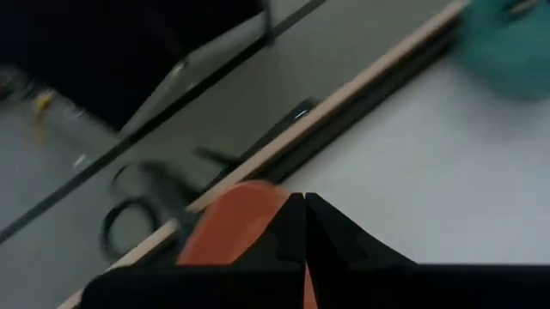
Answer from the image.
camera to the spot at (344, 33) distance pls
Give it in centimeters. 131.4 cm.
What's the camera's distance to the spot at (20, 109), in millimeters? 1677 mm.
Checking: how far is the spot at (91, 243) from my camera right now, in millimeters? 1194 mm.
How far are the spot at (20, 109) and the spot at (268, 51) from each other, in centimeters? 156.9 cm.
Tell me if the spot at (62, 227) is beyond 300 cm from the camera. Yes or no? No.
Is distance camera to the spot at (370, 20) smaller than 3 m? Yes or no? Yes.
